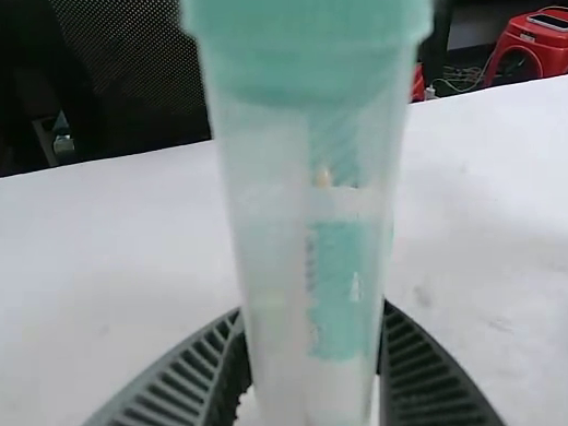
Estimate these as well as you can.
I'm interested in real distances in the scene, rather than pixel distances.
The direct distance between the point at [314, 78] and the point at [295, 101] works out to 0.7 cm.
The direct distance between the point at [426, 353] and the point at [317, 18] works out to 9.8 cm.
The direct distance between the point at [427, 351] and the point at [256, 122] works out to 8.4 cm.
The point at [256, 122] sits 11.5 cm from the camera.
The image puts the point at [314, 78] at a depth of 10.7 cm.
Measured from the camera, the point at [317, 18] is 10.0 cm away.
